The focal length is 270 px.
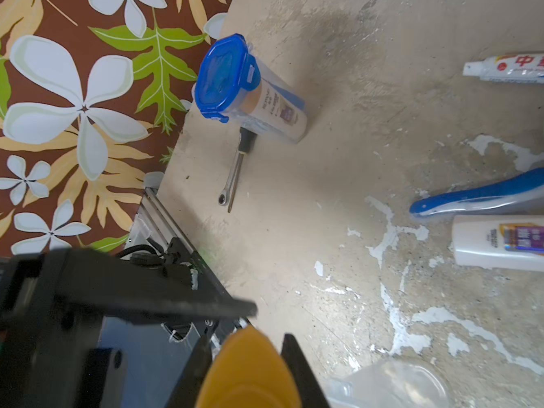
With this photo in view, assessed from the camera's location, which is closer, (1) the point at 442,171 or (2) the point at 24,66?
(1) the point at 442,171

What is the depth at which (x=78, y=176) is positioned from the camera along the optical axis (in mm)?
564

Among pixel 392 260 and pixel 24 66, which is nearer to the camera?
pixel 392 260

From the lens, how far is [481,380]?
24.8 cm

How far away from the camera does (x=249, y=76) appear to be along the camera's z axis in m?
0.285

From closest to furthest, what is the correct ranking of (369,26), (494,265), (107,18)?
(494,265) < (369,26) < (107,18)

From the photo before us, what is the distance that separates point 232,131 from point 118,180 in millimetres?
334

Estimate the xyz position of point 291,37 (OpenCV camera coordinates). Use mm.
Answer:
(30, -252, 442)

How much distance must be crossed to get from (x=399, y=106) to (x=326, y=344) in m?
0.265

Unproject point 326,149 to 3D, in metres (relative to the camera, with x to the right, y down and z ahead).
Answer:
(0.070, -0.068, 0.371)

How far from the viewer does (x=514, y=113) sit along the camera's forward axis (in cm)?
26.0

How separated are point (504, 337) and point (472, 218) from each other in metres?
0.090

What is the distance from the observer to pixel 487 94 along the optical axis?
273 mm

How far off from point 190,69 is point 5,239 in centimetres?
53.0

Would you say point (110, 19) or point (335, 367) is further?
point (110, 19)

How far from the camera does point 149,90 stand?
0.592 metres

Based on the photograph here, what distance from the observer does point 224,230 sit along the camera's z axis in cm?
47.3

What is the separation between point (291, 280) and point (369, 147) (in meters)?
0.185

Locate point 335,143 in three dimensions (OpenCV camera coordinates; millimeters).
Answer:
(79, -73, 365)

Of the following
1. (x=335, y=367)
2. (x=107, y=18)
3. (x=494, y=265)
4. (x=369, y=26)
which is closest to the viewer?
(x=494, y=265)

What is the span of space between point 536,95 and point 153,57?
61.5cm

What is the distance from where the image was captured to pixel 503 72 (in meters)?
0.254

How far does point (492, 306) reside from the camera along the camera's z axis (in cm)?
25.2
